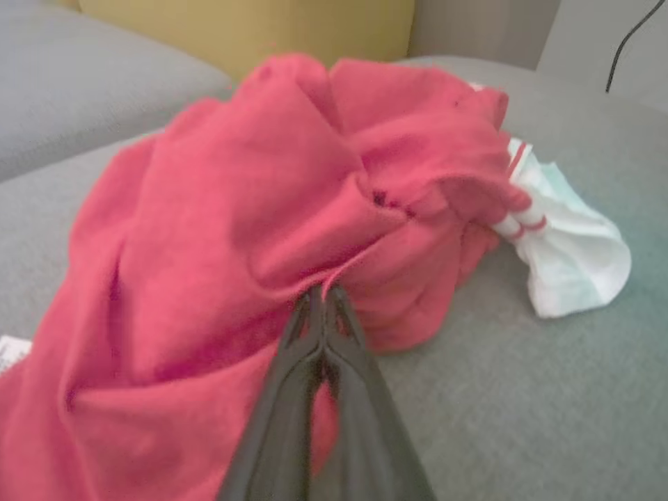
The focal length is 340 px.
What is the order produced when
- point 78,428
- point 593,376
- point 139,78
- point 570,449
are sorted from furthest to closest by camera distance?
point 139,78
point 593,376
point 570,449
point 78,428

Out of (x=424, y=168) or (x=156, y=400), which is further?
(x=424, y=168)

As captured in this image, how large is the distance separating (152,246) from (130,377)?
0.132ft

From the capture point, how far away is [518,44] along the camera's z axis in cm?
63.9

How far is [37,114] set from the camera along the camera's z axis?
38.9 cm

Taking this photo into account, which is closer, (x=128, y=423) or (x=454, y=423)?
(x=128, y=423)

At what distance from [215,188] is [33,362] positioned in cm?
8.6

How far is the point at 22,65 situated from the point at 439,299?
674 millimetres

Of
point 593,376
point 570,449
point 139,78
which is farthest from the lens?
point 139,78

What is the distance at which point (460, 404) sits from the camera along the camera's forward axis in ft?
0.430

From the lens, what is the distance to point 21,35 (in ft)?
2.043

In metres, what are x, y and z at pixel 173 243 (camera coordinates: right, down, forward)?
(-0.046, -0.002, 0.095)

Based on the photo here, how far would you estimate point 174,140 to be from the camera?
0.110 m

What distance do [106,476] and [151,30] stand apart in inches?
37.15

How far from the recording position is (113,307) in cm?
10.0

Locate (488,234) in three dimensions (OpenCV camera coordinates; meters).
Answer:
(0.073, -0.007, 0.164)

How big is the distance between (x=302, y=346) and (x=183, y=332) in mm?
36

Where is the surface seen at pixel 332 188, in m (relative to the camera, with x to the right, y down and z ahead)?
(-0.001, -0.020, 0.111)

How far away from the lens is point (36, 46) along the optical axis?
55.5cm

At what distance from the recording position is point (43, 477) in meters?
0.091

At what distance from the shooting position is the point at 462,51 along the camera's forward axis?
632 mm

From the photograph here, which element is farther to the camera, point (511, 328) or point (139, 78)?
point (139, 78)

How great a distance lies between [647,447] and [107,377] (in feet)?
0.651
